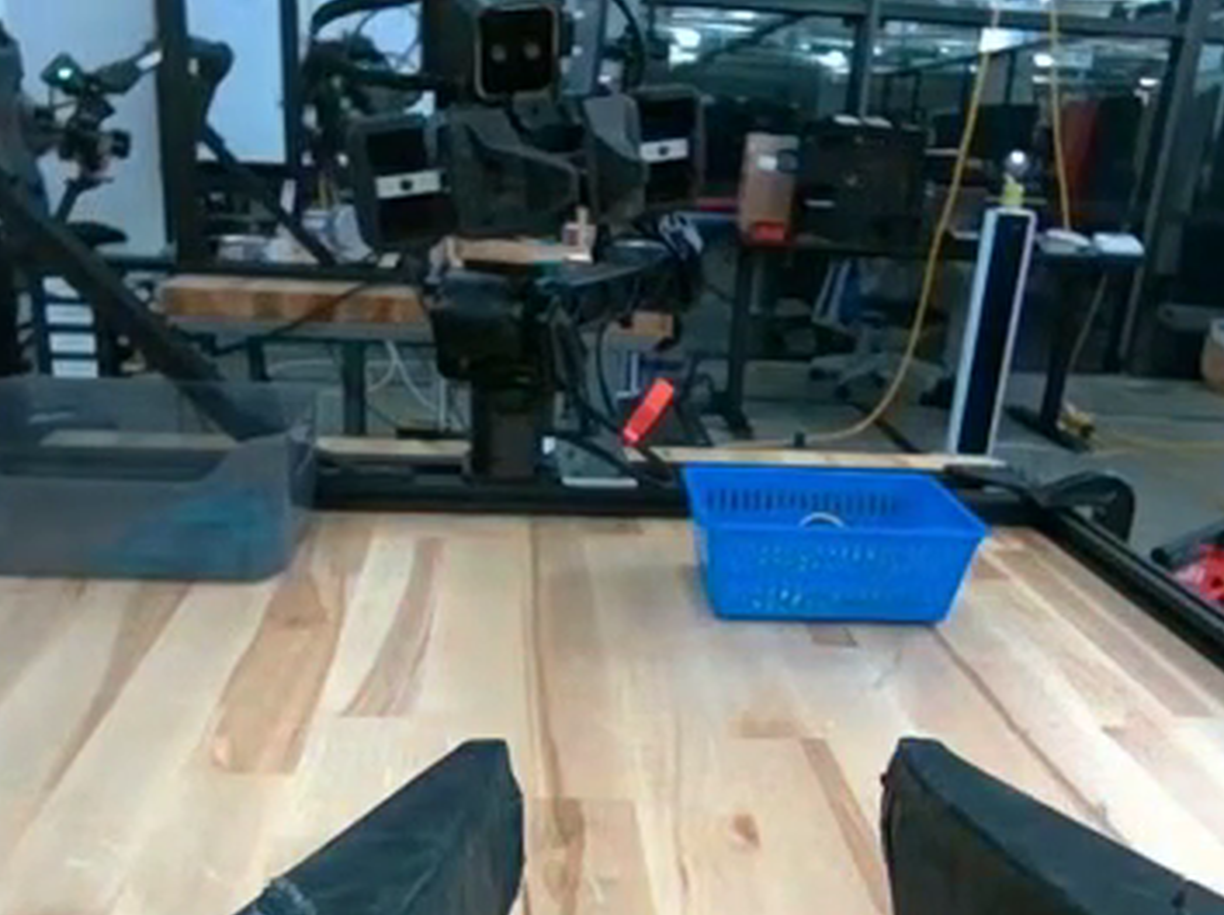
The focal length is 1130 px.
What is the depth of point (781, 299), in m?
3.946
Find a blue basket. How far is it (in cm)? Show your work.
Position in the image: (830, 545)
Endpoints: (697, 541), (974, 547)
Apparent size = sqrt((974 - 697)**2 + (547 - 541)**2) = 277 px
Real size ~ 14.3 cm
Distance = focal length * real size / apparent size = 1130 * 14.3 / 277 = 58.3 cm
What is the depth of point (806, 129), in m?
3.472
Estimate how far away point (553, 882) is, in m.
0.385
